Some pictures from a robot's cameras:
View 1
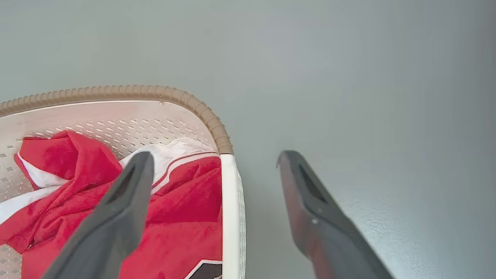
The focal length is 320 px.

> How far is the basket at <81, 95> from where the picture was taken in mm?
245 mm
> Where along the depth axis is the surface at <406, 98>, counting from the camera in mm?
350 mm
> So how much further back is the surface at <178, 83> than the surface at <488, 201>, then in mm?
86 mm
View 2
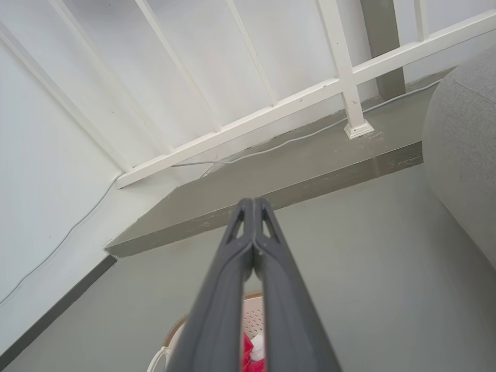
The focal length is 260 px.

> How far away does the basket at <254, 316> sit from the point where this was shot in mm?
460 mm
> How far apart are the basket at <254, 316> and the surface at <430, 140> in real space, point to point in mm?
438 mm
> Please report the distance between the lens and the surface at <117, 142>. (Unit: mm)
912 mm
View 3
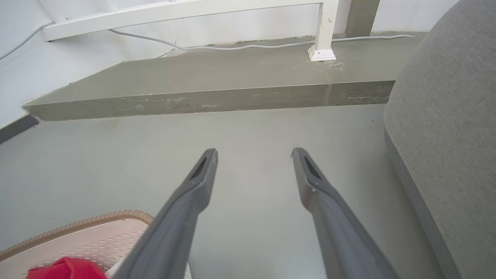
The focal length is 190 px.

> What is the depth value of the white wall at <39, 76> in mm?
622 mm
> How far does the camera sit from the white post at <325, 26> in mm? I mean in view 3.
509 mm
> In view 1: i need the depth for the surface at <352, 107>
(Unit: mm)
357 mm
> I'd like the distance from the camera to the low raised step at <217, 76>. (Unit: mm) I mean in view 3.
576 mm
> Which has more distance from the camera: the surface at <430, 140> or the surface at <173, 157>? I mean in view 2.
the surface at <173, 157>
